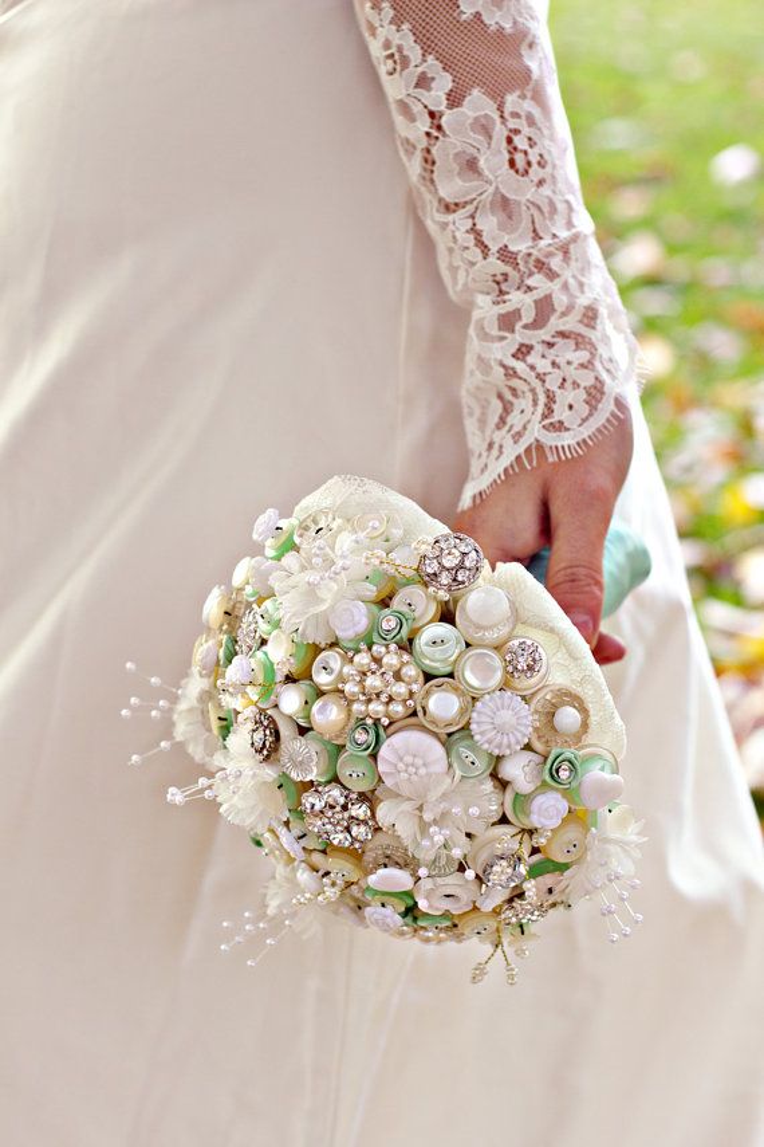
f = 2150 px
the fabric flower located at (440, 812) max extent (centimeters): 4.9
d(the button bouquet located at (408, 731), the fabric flower located at (440, 812)) (centimeters): 3.5
the button bouquet measured width (centimeters): 21.6
